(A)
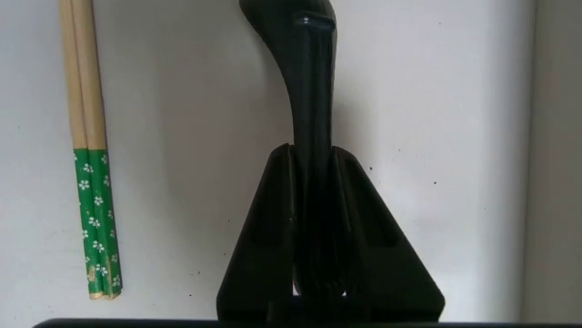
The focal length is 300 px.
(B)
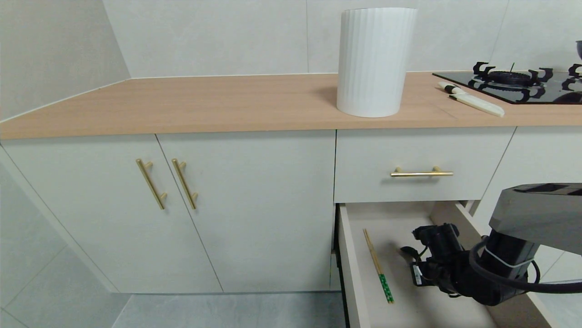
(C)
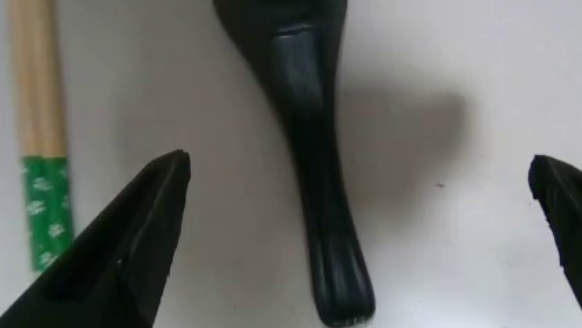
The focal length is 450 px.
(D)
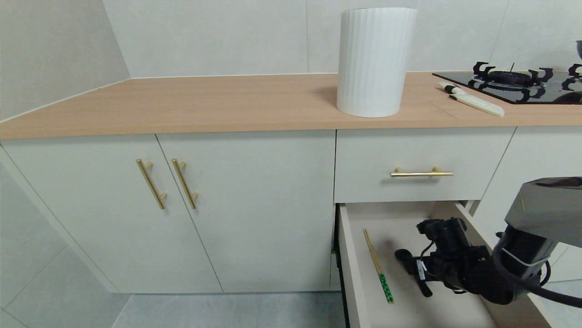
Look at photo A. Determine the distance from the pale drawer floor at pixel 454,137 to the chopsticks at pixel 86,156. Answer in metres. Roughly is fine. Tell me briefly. They're about 0.20 meters apart.
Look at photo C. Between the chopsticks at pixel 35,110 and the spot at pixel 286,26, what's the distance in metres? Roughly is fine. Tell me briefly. It comes to 0.10 meters.
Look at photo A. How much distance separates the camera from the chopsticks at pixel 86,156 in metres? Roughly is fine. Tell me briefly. It's about 0.16 meters away.
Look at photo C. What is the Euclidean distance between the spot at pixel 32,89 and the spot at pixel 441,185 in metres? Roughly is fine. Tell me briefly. It's about 0.16 meters.
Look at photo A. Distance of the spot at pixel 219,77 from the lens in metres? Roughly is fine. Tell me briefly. Roughly 0.16 meters from the viewpoint.
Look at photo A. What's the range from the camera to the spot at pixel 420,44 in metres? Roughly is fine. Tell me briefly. It's 0.16 meters away.
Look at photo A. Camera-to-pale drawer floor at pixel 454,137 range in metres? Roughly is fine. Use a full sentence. The camera is 0.17 meters from the pale drawer floor at pixel 454,137.
